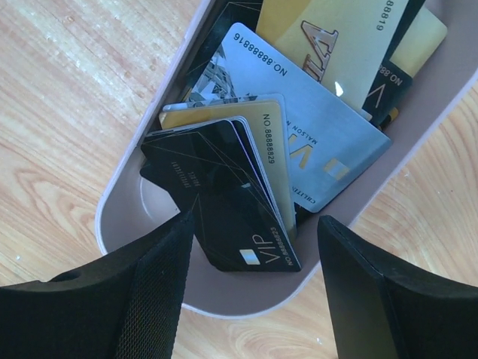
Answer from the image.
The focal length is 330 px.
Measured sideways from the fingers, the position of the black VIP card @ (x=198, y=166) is 0.03 meters to the left.
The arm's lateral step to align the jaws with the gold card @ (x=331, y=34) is 0.03 meters to the right.
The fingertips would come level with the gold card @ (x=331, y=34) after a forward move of 0.05 meters.
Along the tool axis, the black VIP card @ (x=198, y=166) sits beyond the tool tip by 0.02 meters.
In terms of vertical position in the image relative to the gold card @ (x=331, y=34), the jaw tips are further down.
